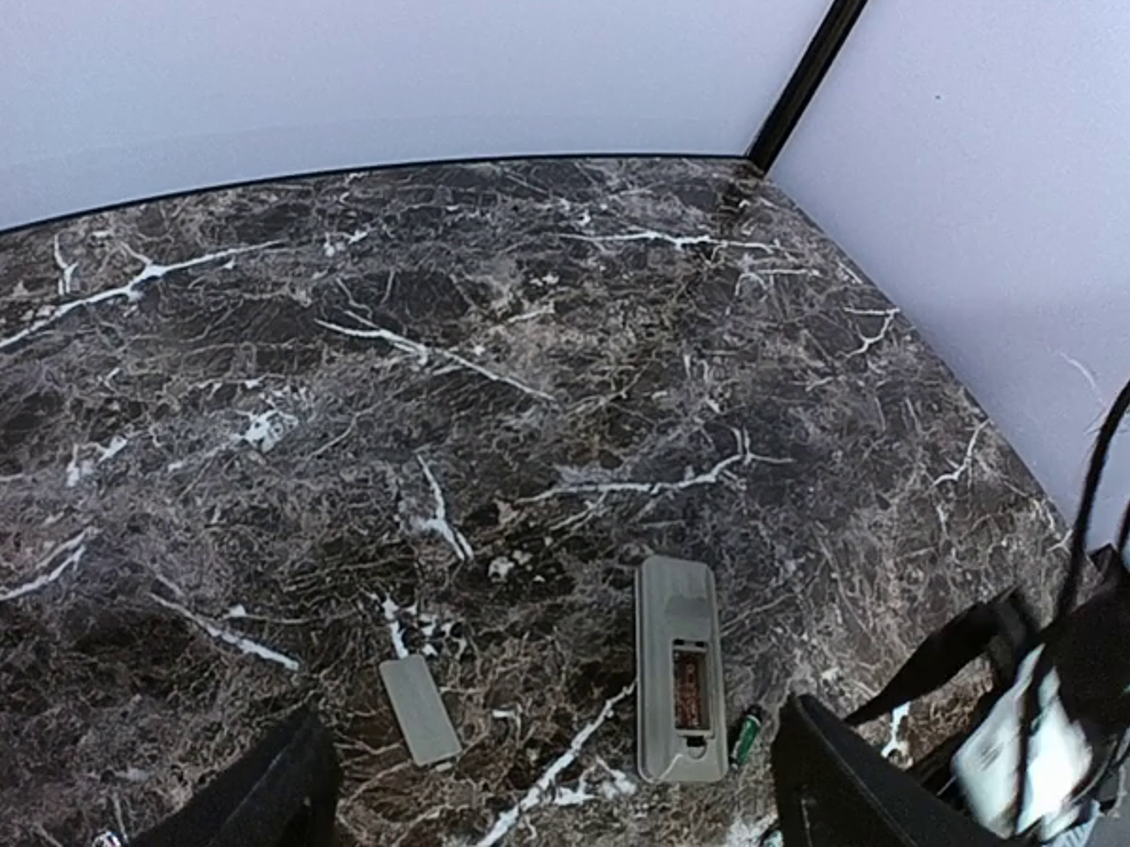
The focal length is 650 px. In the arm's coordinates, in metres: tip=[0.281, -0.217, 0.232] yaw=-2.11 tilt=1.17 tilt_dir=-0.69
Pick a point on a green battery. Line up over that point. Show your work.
Green battery: at (749, 729)
Spot straight below the gripper: (400, 818)
Error right in the picture ≈ 0.187 m
Error up in the picture ≈ 0.050 m
Picture right, in the arm's axes = (cos(yaw), sin(yaw)) = (cos(-2.11), sin(-2.11)) = (-0.513, -0.858)
Picture up, in the arm's axes = (-sin(yaw), cos(yaw)) = (0.858, -0.513)
Move = error right × picture right + error up × picture up = 0.187 × (-0.513, -0.858) + 0.050 × (0.858, -0.513) = (-0.053, -0.186) m
Target = tip + move = (0.281, -0.217) + (-0.053, -0.186) = (0.228, -0.403) m
Length of the move = √((-0.053)² + (-0.186)²) = 0.193 m
Lined up before the move (within 0.02 m)? 0.193 ≥ 0.02, so no
